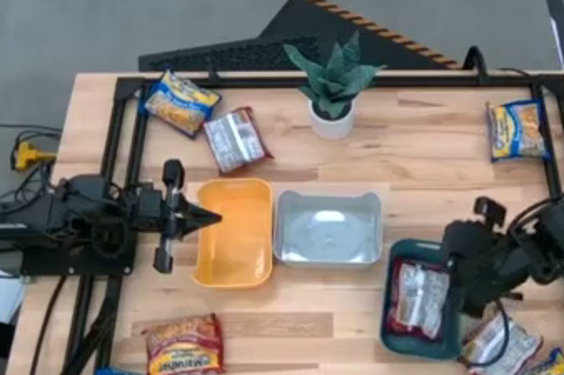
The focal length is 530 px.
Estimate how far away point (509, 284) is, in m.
0.664
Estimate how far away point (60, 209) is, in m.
0.852
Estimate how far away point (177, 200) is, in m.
0.869
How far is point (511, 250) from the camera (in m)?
0.687
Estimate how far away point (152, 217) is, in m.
0.812
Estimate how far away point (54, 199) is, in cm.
86.1
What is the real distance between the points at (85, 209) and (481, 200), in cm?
59.4
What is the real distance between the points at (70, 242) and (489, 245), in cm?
68.3
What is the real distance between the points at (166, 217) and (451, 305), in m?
0.470
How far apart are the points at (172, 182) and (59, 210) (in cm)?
18.0
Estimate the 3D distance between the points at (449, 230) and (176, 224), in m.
0.431
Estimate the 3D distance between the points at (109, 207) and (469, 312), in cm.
56.3
